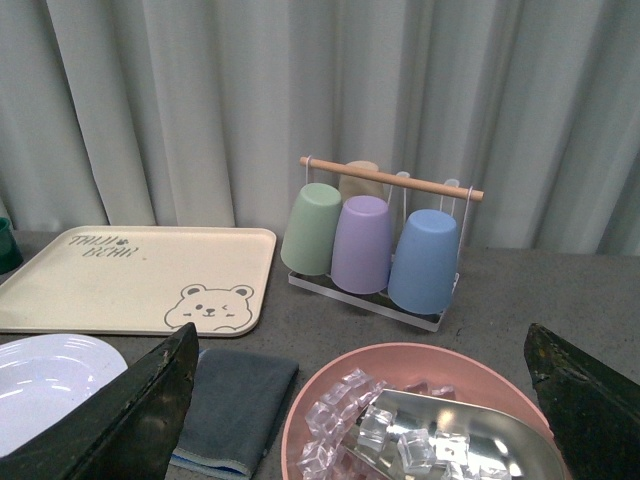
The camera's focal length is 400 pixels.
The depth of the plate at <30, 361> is 17.5 inches.
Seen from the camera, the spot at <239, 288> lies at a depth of 23.4 inches.
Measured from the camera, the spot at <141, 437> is 2.9 inches away.
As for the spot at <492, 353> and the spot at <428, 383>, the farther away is the spot at <492, 353>.
